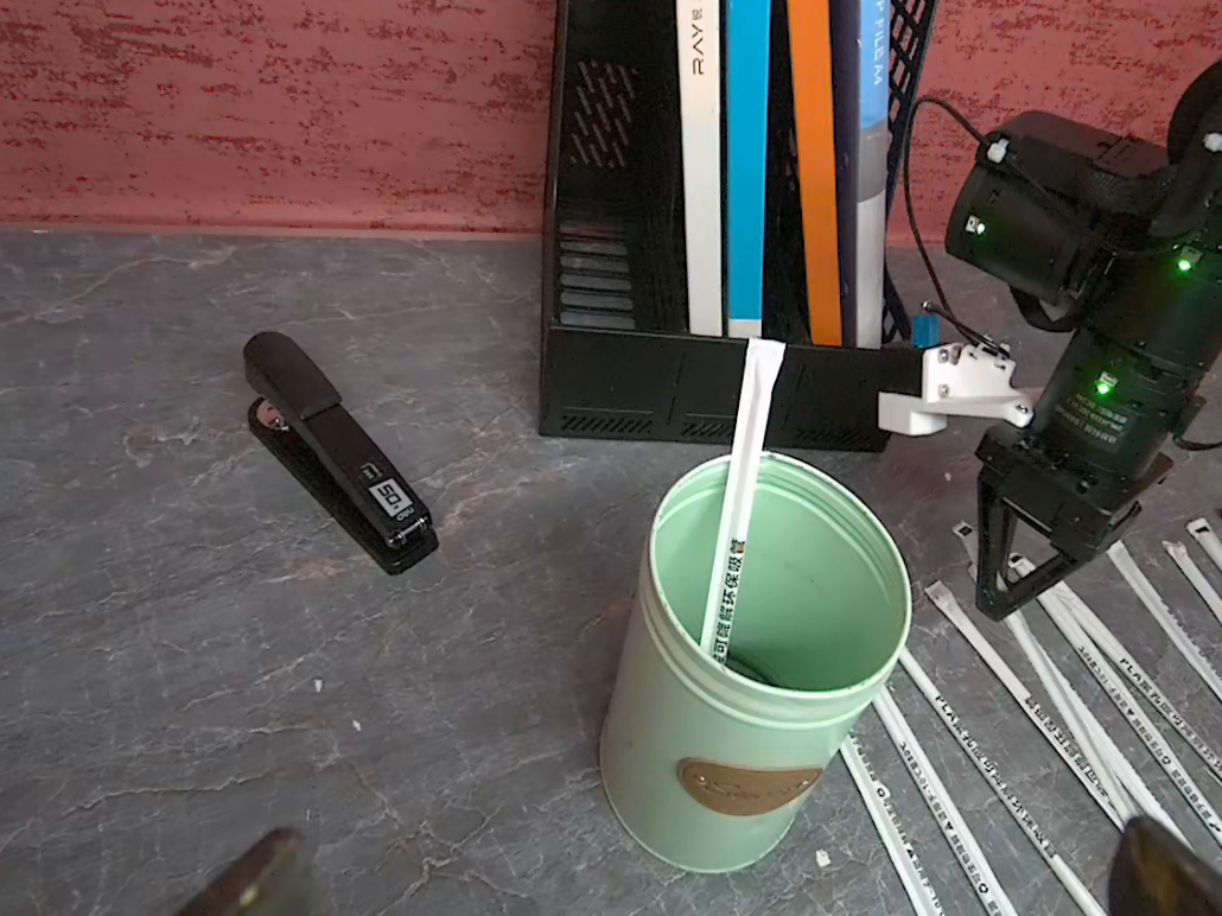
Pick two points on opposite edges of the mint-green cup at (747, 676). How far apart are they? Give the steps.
Real size ≈ 17.9 cm
Edge pixels: (686, 869), (814, 470)
Apparent size = √((814 - 686)² + (869 - 470)²) = 419 px
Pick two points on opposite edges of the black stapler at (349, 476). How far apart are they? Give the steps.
Real size ≈ 14.8 cm
Edge pixels: (245, 351), (419, 560)
Apparent size = √((419 - 245)² + (560 - 351)²) = 272 px
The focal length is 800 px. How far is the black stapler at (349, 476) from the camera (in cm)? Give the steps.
Depth = focal length × real size / apparent size = 800 × 14.8 / 272 = 43.5 cm
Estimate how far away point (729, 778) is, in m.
0.305
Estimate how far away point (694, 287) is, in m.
0.483
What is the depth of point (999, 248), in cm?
36.6
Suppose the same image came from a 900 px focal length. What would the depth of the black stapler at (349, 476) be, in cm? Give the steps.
Depth = focal length × real size / apparent size = 900 × 14.8 / 272 = 49.0 cm
